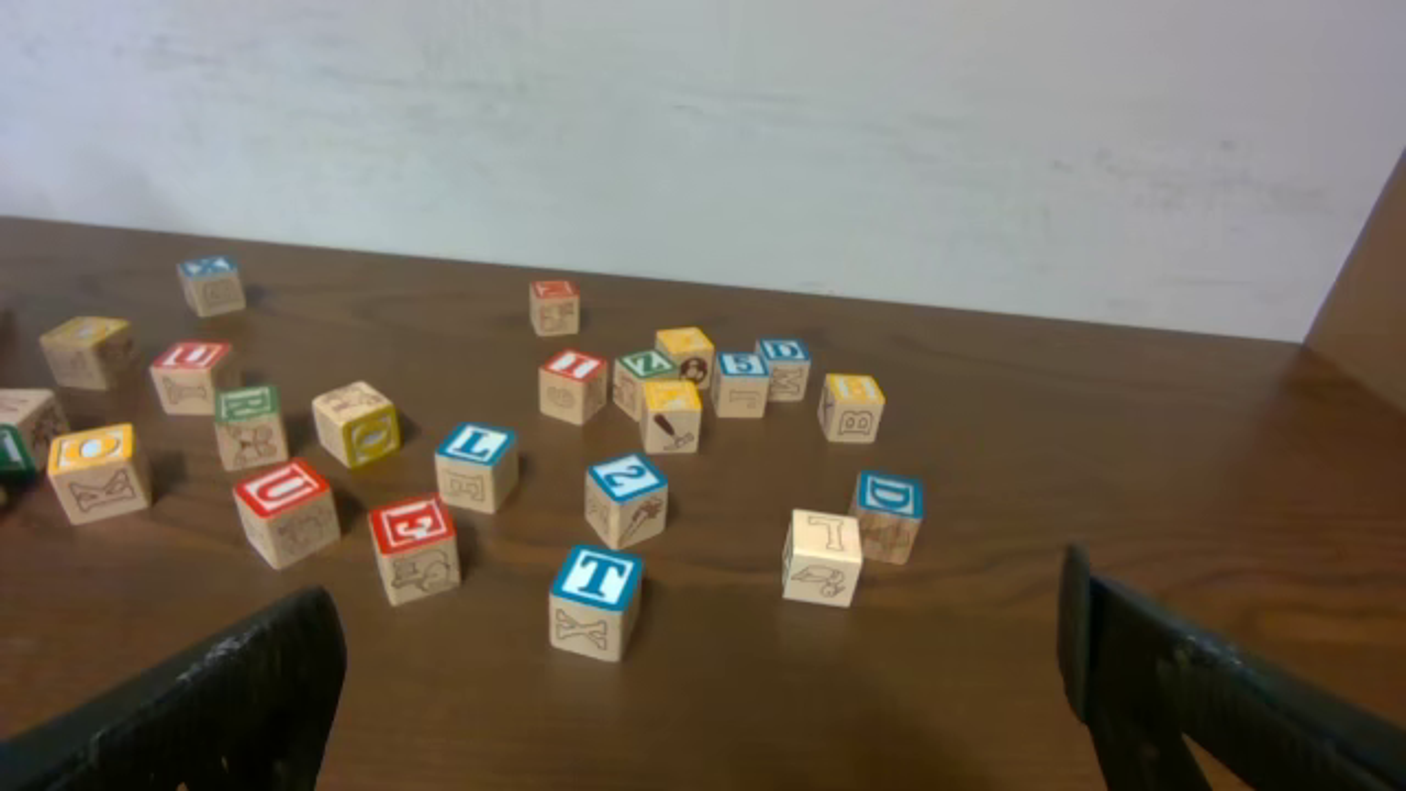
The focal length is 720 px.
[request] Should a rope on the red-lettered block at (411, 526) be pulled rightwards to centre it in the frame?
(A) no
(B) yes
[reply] (B)
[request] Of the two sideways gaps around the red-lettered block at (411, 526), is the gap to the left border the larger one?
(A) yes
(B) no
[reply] (B)
